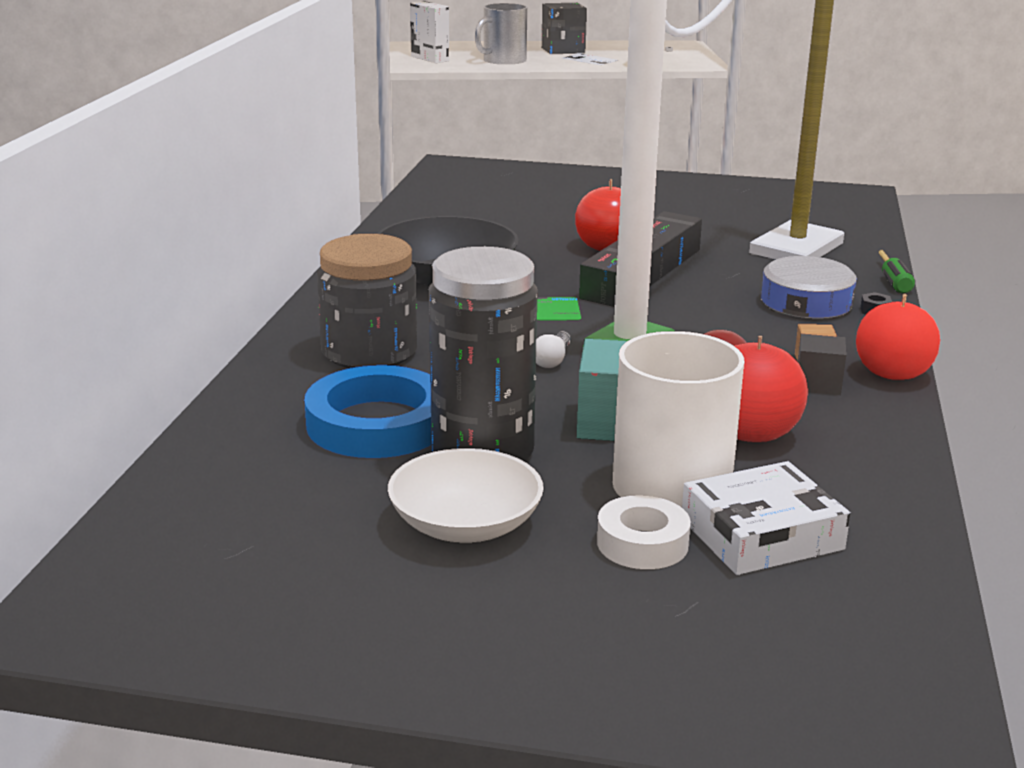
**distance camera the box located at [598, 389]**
973 mm

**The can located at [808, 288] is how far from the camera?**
1191 mm

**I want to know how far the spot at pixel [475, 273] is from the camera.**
888 mm

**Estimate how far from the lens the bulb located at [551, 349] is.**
1089 mm

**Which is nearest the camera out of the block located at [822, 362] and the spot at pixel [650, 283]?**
the block located at [822, 362]

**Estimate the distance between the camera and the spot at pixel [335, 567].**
833 mm

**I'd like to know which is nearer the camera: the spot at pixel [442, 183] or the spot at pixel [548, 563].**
the spot at pixel [548, 563]

